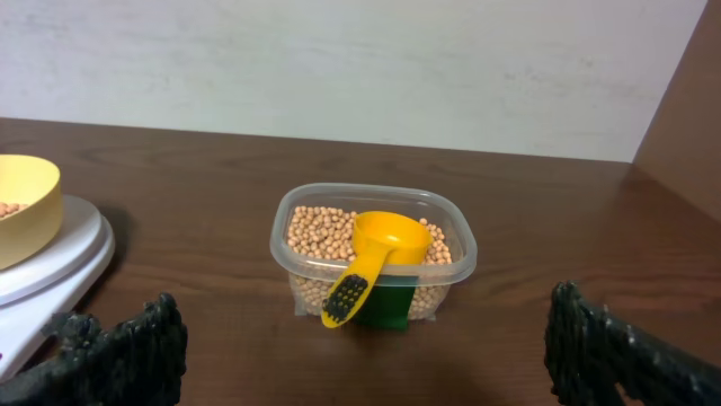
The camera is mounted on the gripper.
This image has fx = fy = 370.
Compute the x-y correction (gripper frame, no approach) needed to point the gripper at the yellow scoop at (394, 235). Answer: right: 3.1 cm, down: 8.5 cm
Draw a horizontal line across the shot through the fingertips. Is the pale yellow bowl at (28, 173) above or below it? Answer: above
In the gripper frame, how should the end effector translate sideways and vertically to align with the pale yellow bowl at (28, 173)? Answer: left: 28.3 cm, down: 3.6 cm
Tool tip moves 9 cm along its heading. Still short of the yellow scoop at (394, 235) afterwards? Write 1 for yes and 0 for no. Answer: 1
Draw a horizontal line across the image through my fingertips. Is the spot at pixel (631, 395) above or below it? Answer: below
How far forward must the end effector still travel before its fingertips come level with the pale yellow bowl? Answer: 21.9 cm
